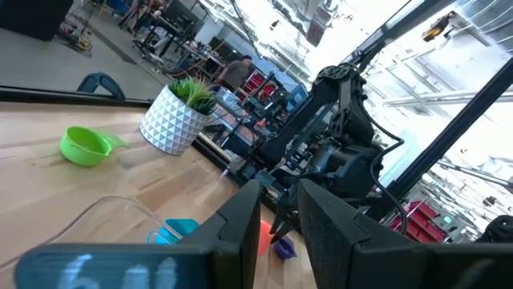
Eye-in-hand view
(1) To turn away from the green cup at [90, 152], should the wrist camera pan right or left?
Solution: right
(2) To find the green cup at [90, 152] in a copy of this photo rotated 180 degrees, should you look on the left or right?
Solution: right
